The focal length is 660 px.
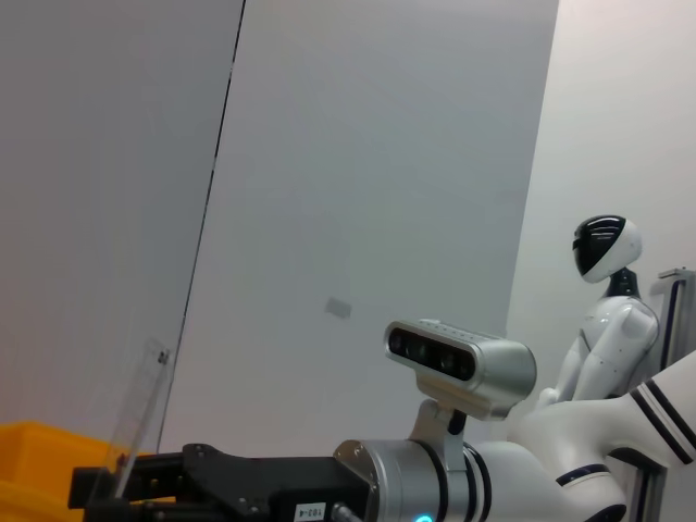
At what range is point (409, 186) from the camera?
2.689ft

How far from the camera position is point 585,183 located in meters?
2.649

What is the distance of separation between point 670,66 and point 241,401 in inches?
98.84

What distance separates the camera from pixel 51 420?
627 mm

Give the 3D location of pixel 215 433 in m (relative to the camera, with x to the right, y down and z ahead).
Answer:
(-0.156, 0.212, 0.832)

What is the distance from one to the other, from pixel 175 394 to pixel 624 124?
2364 mm

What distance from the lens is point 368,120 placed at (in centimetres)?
83.5

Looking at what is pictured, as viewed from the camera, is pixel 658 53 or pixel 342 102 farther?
pixel 658 53

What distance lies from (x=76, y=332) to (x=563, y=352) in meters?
2.232

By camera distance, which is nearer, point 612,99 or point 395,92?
point 395,92

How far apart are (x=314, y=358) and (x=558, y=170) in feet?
6.942

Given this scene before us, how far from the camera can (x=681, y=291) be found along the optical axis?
6.126 ft

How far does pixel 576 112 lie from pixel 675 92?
0.383 metres

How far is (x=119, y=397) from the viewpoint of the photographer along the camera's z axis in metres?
0.738

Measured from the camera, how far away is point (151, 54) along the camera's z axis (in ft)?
2.263

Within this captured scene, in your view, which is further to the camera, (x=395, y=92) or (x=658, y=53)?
(x=658, y=53)

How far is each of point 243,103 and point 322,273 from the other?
0.806ft

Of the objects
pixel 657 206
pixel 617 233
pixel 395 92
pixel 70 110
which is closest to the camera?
pixel 70 110

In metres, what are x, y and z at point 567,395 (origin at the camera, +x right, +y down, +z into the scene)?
(0.700, 0.408, 2.067)

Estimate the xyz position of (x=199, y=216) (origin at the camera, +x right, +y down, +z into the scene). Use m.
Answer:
(-0.181, -0.060, 0.850)

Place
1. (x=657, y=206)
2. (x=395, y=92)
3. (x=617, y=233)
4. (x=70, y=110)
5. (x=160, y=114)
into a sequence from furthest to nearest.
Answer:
(x=657, y=206) → (x=617, y=233) → (x=395, y=92) → (x=160, y=114) → (x=70, y=110)

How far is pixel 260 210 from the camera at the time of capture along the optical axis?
84.8cm

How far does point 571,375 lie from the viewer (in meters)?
2.065
